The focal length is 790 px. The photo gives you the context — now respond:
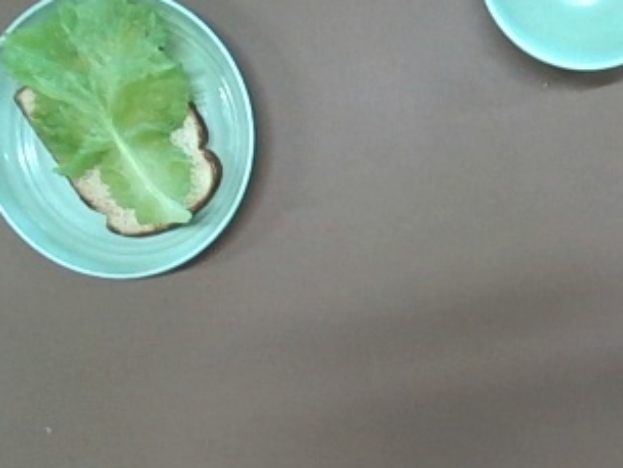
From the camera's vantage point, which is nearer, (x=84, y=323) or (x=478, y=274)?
(x=478, y=274)

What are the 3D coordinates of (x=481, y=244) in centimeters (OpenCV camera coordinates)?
(11.8, 0.7, 54.1)

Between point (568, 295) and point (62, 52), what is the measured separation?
0.381 m

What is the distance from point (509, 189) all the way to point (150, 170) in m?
0.243

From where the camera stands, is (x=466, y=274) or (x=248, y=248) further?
(x=248, y=248)

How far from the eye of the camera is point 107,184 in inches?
22.41

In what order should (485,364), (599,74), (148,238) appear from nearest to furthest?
(599,74), (485,364), (148,238)

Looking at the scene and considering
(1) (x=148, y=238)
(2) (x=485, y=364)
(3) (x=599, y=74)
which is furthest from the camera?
(1) (x=148, y=238)

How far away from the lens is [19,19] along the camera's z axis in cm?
57.4

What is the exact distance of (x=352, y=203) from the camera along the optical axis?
56.1cm

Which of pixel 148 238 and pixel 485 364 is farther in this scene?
pixel 148 238

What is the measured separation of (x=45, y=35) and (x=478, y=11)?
0.291 meters

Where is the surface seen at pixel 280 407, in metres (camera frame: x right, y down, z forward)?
(-0.021, 0.127, 0.588)

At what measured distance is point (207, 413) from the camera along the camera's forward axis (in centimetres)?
60.2

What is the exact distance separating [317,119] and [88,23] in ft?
0.534

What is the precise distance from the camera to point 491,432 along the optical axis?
55.1 cm

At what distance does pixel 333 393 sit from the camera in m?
0.577

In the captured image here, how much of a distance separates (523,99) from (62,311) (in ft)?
1.216

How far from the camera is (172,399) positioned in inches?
23.91

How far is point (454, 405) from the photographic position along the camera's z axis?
0.556 metres

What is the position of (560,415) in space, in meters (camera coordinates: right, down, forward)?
(0.176, 0.129, 0.538)

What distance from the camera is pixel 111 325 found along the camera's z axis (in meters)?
0.613

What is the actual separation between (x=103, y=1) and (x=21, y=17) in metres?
0.057
